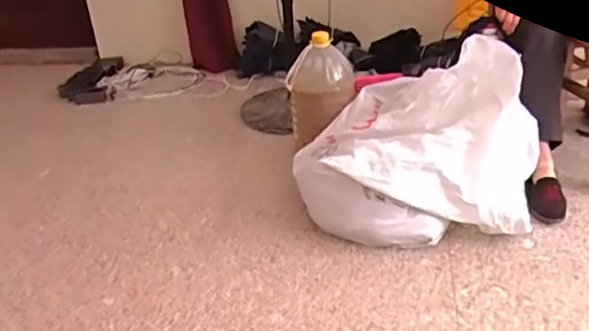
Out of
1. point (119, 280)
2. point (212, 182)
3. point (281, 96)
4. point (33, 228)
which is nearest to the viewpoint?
point (119, 280)

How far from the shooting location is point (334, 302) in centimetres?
127.6

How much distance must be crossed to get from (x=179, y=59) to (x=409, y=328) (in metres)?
1.639

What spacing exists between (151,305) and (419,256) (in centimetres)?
63.1

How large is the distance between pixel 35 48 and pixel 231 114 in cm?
94.3

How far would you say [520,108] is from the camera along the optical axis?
4.609 ft

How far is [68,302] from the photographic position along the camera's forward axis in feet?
4.281

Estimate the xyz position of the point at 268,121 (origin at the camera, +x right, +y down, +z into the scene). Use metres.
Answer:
(-0.090, -0.156, 2.029)

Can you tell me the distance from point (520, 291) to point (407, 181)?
1.123 feet

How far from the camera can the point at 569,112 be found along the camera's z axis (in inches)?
76.09

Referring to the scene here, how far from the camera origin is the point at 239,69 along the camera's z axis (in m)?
2.344

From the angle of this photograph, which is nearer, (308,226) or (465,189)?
(465,189)

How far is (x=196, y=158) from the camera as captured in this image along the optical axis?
1.877 m

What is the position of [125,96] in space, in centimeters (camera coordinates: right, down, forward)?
(-65.0, -26.5, 222.5)

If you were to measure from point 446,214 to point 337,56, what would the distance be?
59.2 centimetres

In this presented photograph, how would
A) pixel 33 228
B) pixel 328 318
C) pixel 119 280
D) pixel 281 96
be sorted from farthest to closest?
pixel 281 96, pixel 33 228, pixel 119 280, pixel 328 318

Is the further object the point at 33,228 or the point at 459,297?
the point at 33,228

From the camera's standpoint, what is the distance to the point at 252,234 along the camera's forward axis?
1.486m

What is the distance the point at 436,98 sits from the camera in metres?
1.426

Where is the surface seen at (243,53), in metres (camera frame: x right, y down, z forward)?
(-0.204, -0.449, 2.321)

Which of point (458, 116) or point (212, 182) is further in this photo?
point (212, 182)

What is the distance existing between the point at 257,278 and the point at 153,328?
0.258 meters

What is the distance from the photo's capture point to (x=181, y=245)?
57.57 inches
